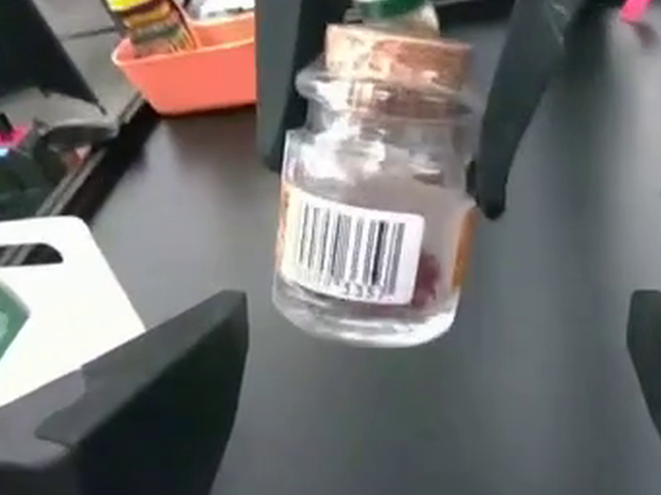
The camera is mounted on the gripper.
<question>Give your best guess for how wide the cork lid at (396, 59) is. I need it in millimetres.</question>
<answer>14 millimetres.</answer>
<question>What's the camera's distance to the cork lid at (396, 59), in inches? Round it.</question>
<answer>4 inches.</answer>
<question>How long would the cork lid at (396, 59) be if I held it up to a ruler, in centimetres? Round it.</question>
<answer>3 centimetres.</answer>
